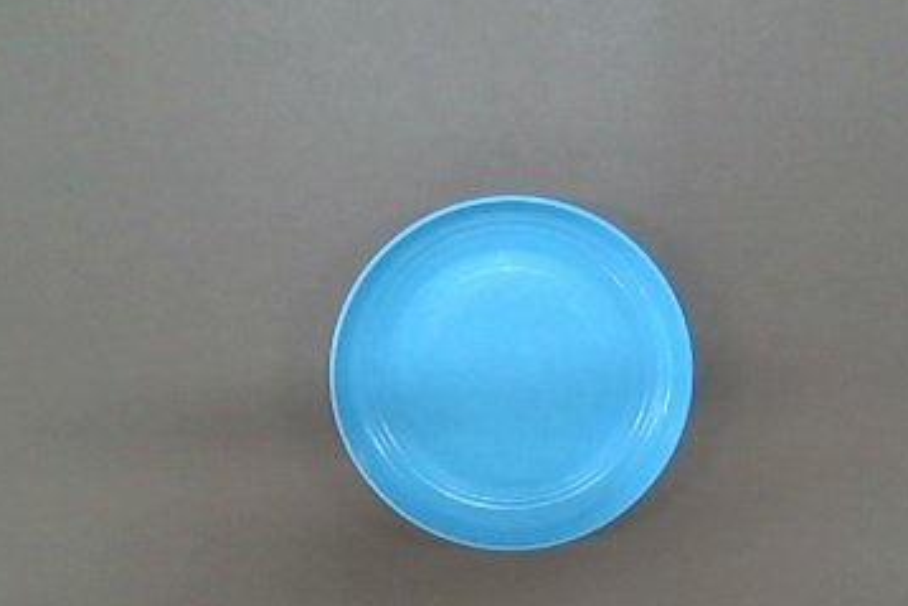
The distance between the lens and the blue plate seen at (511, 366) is 55.3 cm.
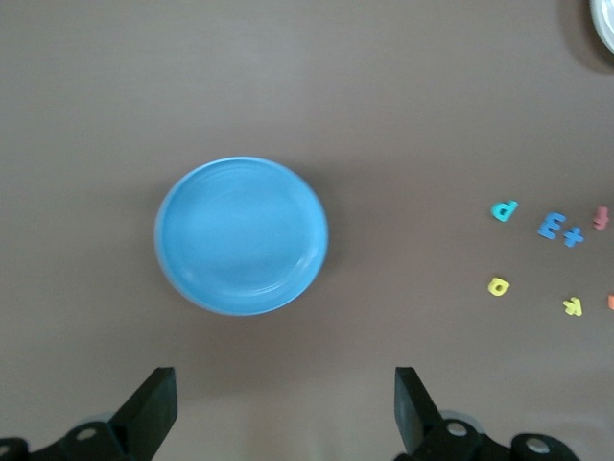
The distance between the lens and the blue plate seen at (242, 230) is 45.6 cm.
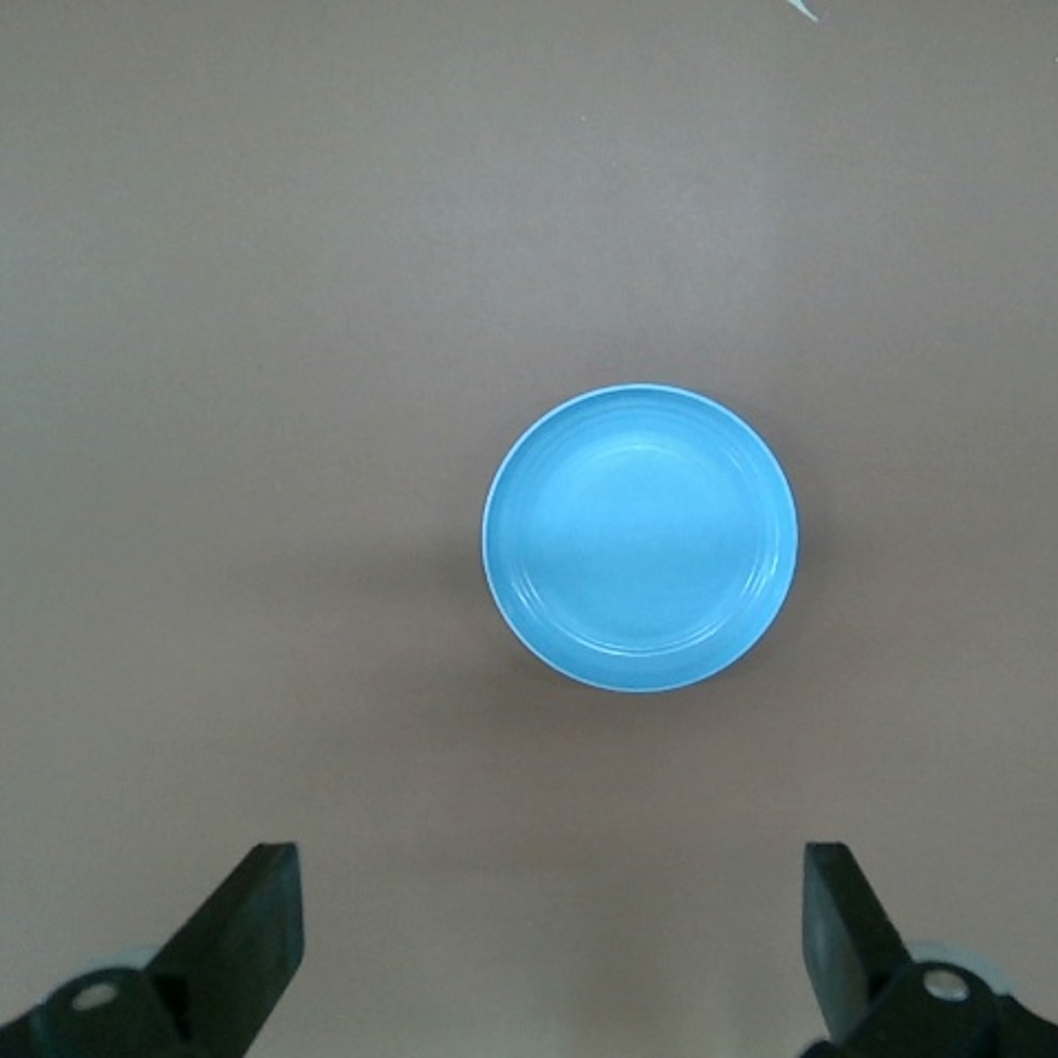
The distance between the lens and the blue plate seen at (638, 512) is 55.1 cm.
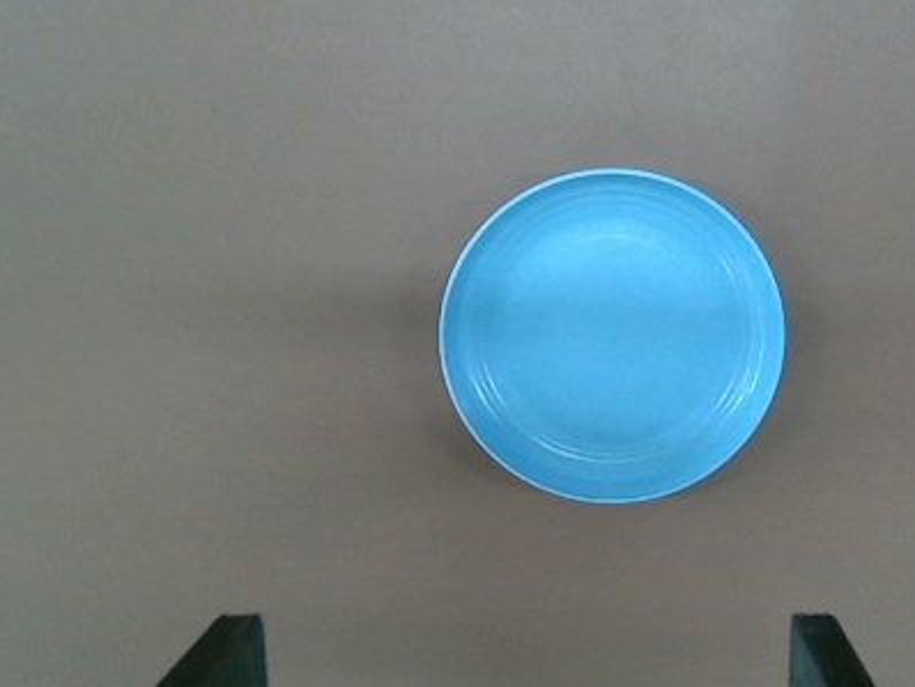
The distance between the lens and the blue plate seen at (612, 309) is 52.5 cm.
